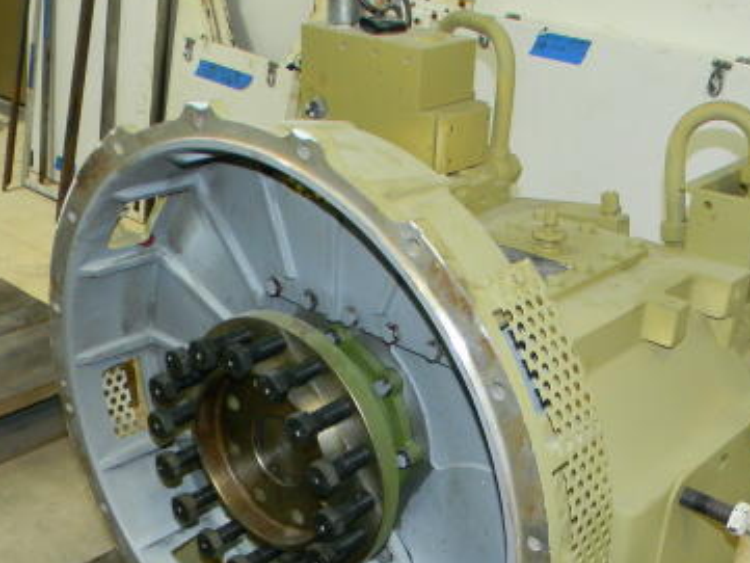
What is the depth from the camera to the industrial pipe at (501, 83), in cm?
118.0
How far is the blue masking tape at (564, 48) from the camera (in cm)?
238.4
